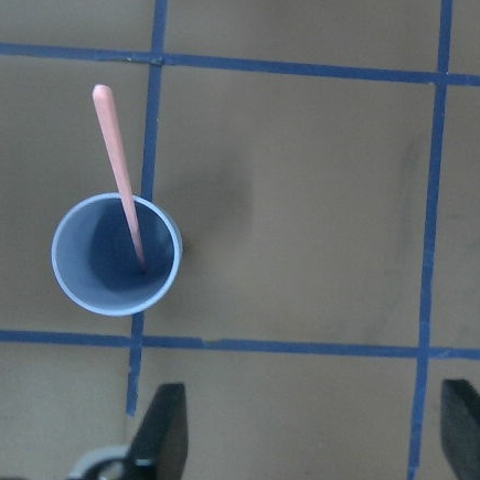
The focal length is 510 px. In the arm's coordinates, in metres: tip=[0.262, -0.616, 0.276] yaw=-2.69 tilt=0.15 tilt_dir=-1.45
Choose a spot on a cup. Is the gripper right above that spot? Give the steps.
Cup: at (98, 273)
Going straight down, the gripper lands at: (274, 298)
Error right in the picture ≈ -0.132 m
Error up in the picture ≈ 0.027 m
Picture right, in the arm's axes = (cos(yaw), sin(yaw)) = (cos(-2.69), sin(-2.69)) = (-0.900, -0.436)
Picture up, in the arm's axes = (-sin(yaw), cos(yaw)) = (0.436, -0.900)
Move = error right × picture right + error up × picture up = -0.132 × (-0.900, -0.436) + 0.027 × (0.436, -0.900) = (0.131, 0.033) m
Target = tip + move = (0.262, -0.616) + (0.131, 0.033) = (0.393, -0.583) m
Length of the move = √(0.131² + 0.033²) = 0.135 m
Lined up (within 0.02 m)? 0.135 ≥ 0.02, so no
